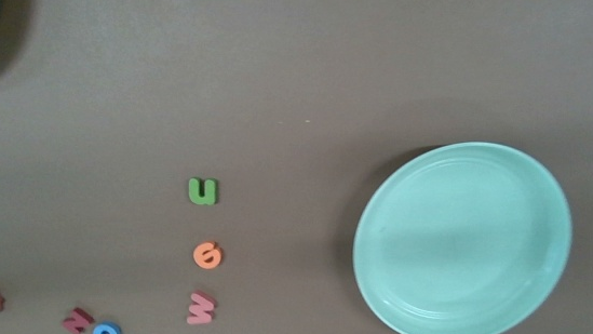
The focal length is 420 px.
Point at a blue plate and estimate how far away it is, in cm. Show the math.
Position in the image: (462, 244)
Opposite edges: (362, 293), (562, 193)
Apparent span = sqrt((562 - 362)**2 + (293 - 193)**2) = 224 px
Real span ~ 19.8 cm
Distance from the camera = focal length * real span / apparent span = 420 * 19.8 / 224 = 37.1 cm
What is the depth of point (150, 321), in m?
0.433
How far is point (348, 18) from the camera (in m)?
0.342
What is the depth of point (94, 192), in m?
0.389
